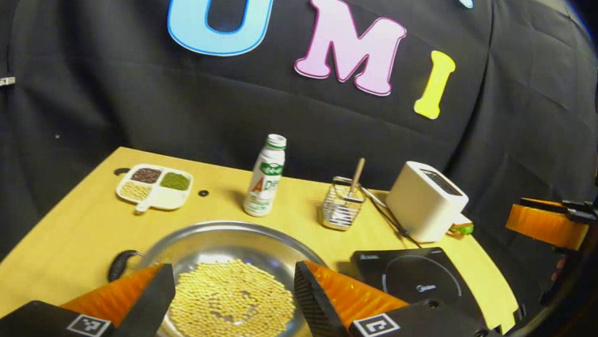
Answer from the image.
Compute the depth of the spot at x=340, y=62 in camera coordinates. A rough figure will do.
72 cm
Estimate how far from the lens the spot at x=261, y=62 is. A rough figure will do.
66 cm
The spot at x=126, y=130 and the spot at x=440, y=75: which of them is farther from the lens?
the spot at x=440, y=75
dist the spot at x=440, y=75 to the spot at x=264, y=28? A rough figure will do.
71 cm
